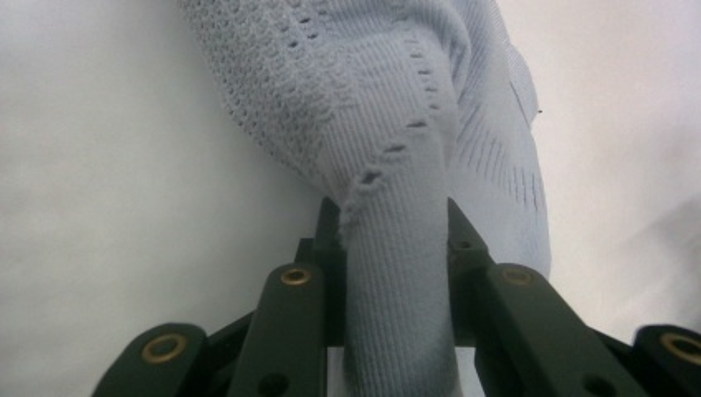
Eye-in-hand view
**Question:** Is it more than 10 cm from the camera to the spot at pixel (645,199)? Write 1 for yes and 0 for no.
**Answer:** 1

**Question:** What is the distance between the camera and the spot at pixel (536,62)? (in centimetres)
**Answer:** 22.7 cm

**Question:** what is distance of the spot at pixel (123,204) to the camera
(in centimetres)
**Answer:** 12.7 cm

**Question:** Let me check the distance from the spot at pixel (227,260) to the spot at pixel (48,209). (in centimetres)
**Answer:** 6.0 cm

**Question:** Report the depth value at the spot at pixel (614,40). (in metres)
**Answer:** 0.269 m

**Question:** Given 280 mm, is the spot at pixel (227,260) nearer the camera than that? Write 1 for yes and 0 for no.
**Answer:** 1

